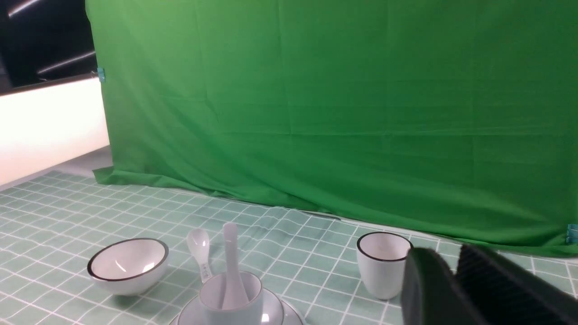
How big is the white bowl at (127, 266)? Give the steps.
True size ≈ 11.3 cm
Opposite edges: (87, 266), (167, 266)
Size in the image = 167 − 87 = 80 px
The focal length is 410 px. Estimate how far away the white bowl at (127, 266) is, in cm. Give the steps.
Depth = focal length × true size ÷ size in the image = 410 × 11.3 ÷ 80 = 57.9 cm
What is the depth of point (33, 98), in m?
1.112
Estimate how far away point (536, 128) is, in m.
0.635
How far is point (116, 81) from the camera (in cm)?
98.9
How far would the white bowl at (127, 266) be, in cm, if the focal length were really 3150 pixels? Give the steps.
Depth = focal length × true size ÷ size in the image = 3150 × 11.3 ÷ 80 = 444.9 cm
